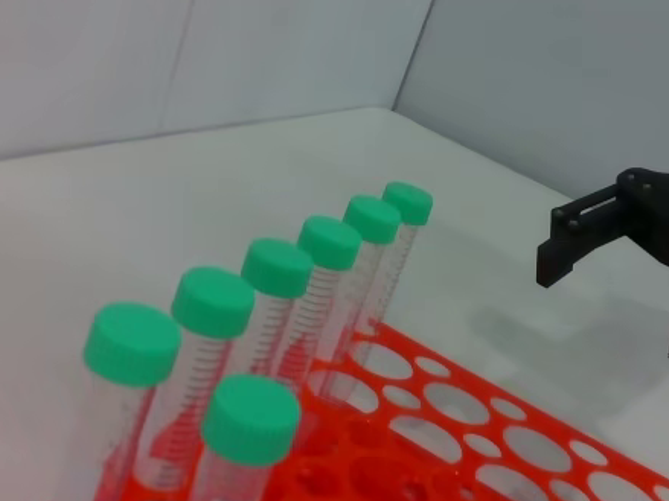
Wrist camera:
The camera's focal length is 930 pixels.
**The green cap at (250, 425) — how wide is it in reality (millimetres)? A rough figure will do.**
19 mm

